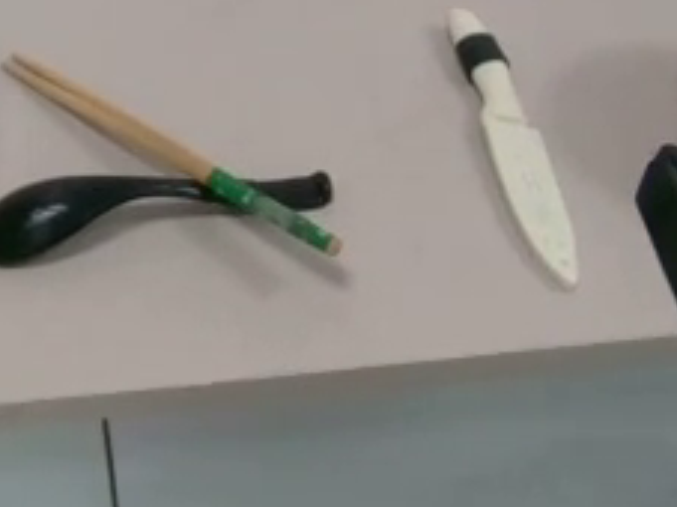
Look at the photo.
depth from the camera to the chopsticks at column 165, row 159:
0.46 m.
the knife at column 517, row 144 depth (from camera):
0.50 m.
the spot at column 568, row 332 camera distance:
0.42 m.
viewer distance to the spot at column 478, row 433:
0.48 m.
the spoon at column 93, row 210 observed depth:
0.42 m.
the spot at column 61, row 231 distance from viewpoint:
0.42 m.
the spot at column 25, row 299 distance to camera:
0.41 m.
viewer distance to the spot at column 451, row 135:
0.51 m.
